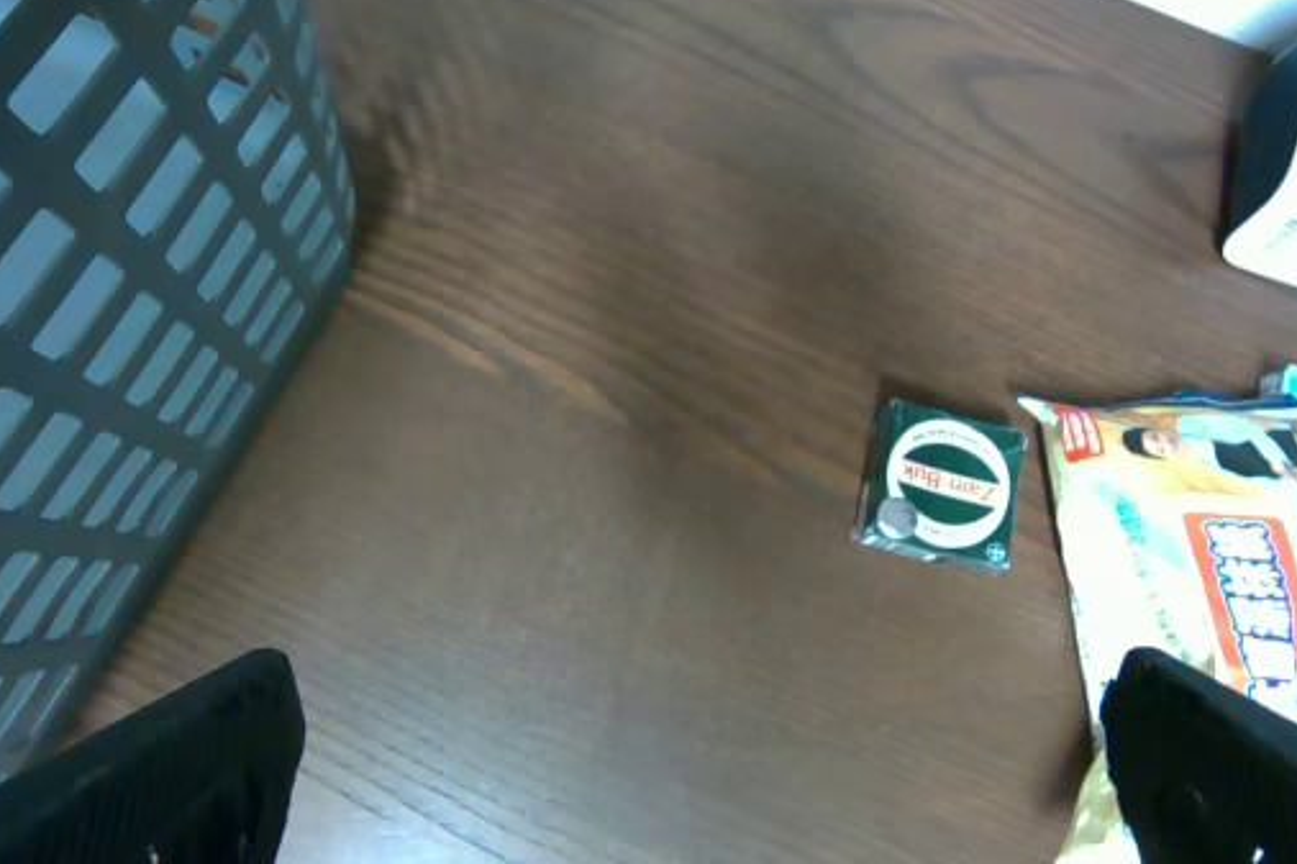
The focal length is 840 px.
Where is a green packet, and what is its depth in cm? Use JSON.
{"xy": [941, 462], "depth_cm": 35.7}
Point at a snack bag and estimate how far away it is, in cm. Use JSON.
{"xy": [1177, 470], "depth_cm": 34.1}
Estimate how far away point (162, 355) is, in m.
0.25
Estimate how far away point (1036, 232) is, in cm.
42.8
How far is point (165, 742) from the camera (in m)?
0.08
